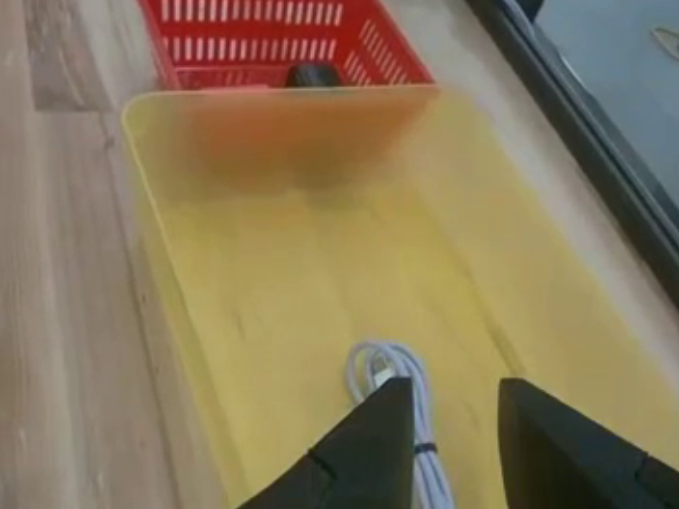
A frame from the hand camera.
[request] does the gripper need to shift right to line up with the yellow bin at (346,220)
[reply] No
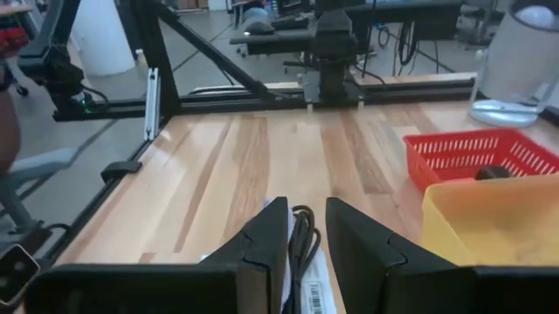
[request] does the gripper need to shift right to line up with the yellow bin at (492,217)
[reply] Yes
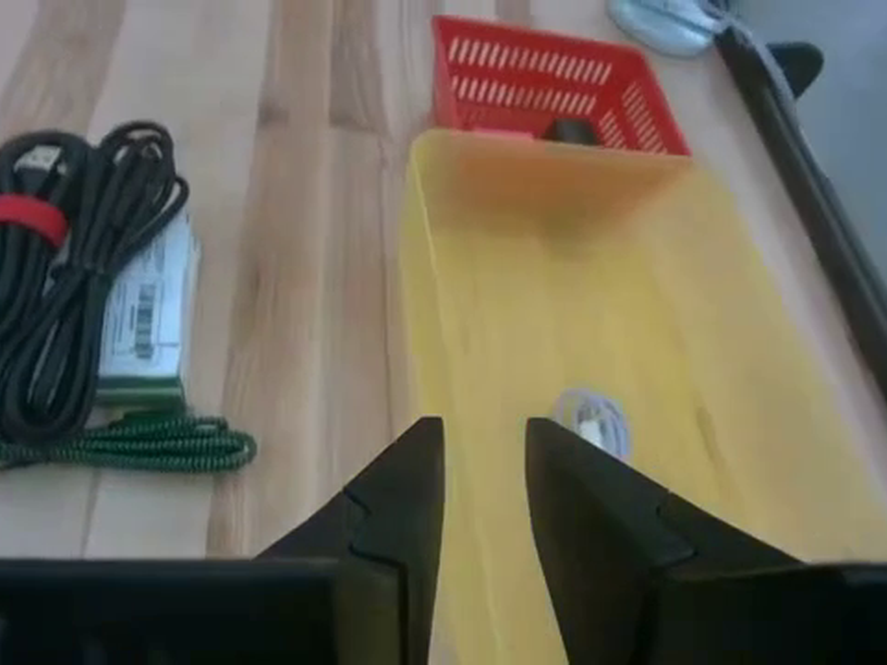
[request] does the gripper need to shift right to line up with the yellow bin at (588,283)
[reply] Yes
